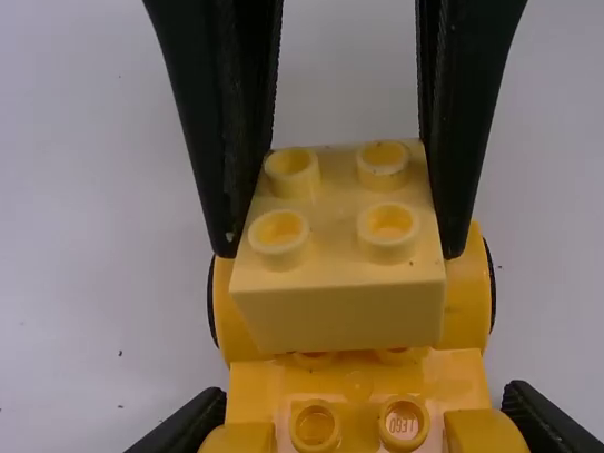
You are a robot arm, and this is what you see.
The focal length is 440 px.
the pale yellow two-by-two brick_width	3.2 centimetres.
the pale yellow two-by-two brick camera range	6.9 centimetres.
